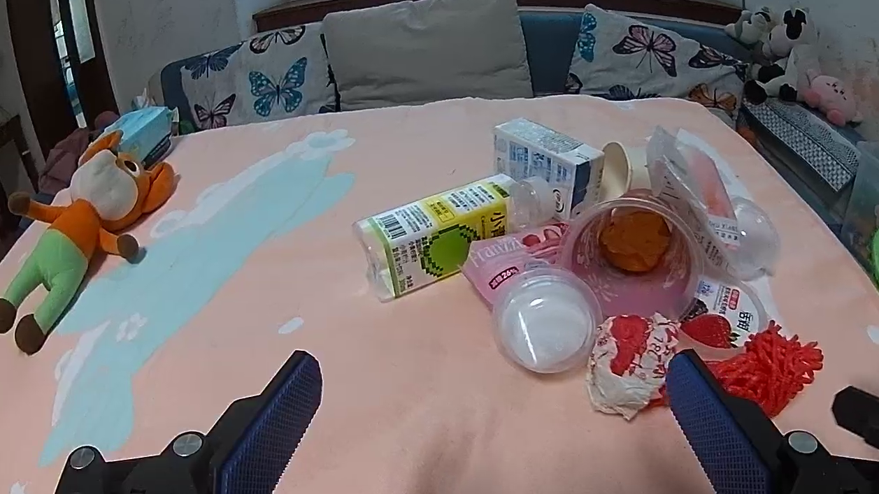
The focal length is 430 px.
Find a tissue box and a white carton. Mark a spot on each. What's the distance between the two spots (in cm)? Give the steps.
Tissue box: pixel (147, 128), depth ≈ 50.2 cm
White carton: pixel (527, 150), depth ≈ 38.7 cm
Difference across the image ≈ 57.8 cm
Depth difference = 50.2 - 38.7 = 11.5 cm
Total distance = √(difference across the image² + depth difference²) = √(57.8² + 11.5²) = 58.9 cm
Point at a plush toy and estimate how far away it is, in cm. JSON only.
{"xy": [826, 93], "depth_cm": 96.9}
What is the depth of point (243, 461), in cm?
6.5
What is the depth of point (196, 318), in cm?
29.5
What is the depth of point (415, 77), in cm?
118.6
